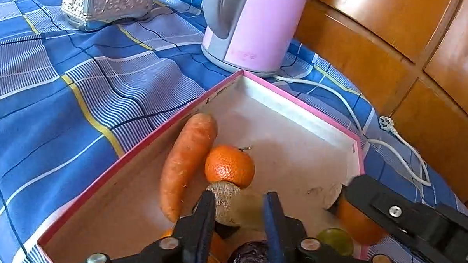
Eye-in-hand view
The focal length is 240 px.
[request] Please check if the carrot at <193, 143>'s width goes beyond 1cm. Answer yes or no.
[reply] Yes.
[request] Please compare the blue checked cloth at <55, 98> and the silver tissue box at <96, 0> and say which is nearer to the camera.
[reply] The blue checked cloth.
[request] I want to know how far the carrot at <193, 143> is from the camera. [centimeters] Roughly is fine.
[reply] 18cm.
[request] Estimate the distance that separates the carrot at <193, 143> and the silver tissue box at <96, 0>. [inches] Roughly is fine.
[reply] 13in.
